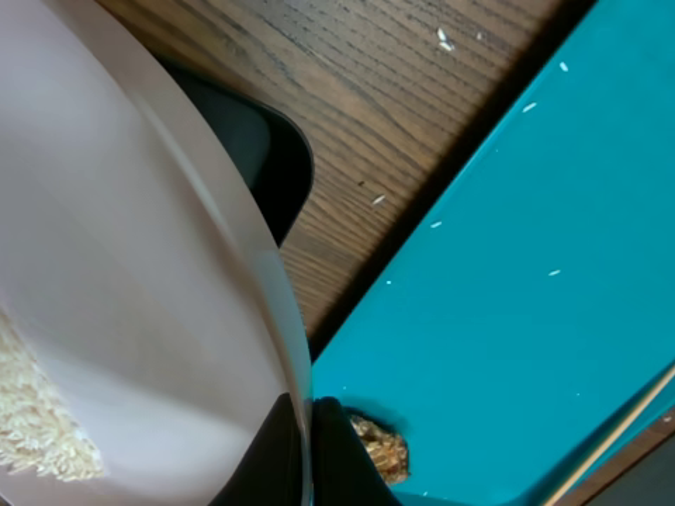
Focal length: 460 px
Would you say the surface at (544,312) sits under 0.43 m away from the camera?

Yep

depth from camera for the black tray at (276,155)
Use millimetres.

The camera is 204 mm from the black tray at (276,155).

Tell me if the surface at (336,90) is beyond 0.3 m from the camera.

Nope

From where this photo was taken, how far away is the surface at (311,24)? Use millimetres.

The depth is 183 mm.

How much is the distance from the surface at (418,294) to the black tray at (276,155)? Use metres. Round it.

The distance is about 0.12 m.

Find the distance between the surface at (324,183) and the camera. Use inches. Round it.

About 9 in.

